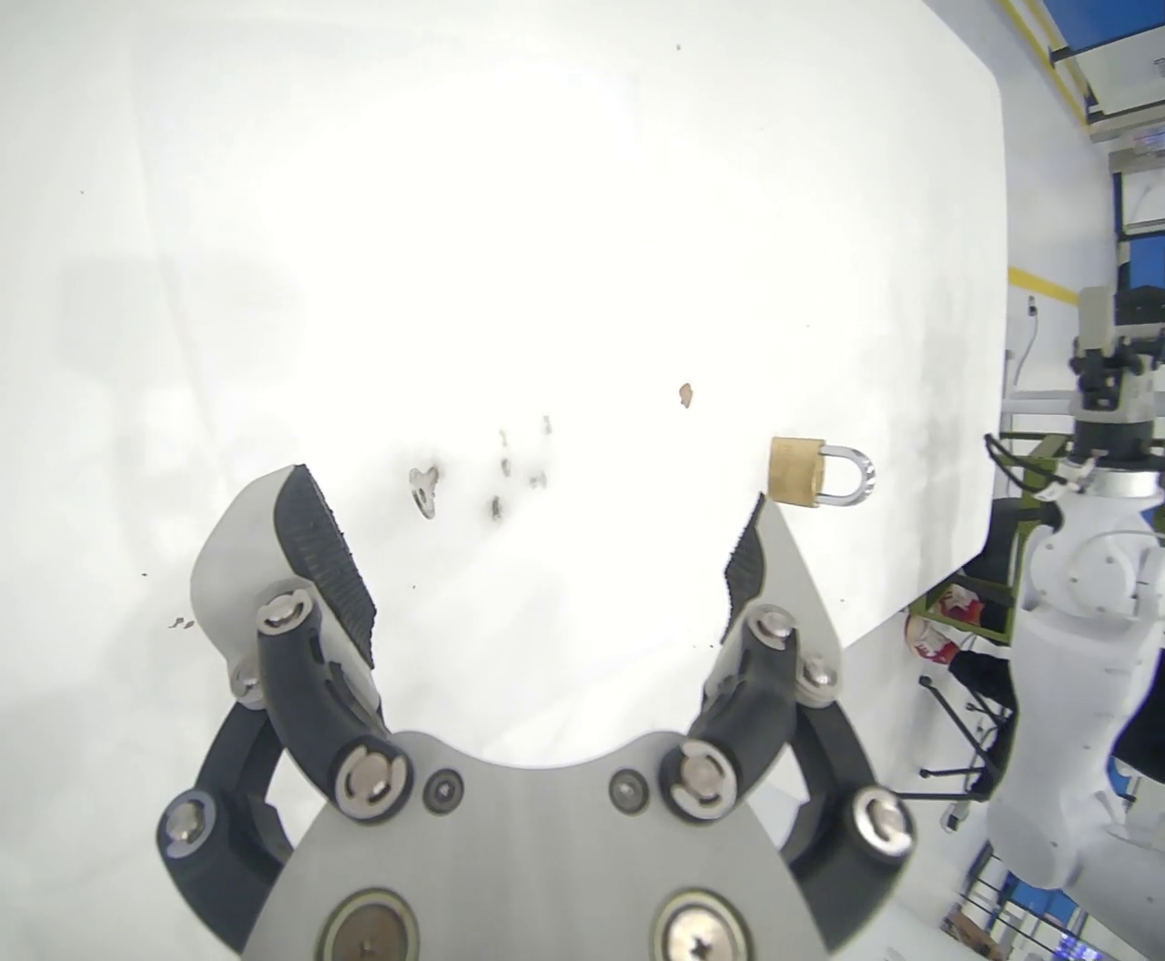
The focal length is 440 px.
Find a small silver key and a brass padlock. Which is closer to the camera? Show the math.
Small silver key: pixel (423, 485), depth ≈ 18.3 cm
Brass padlock: pixel (805, 468), depth ≈ 27.8 cm
Compare the depths: 18.3 < 27.8
Closer: small silver key
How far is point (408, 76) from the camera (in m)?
0.159
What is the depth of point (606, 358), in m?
0.222
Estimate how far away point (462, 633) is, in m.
0.203
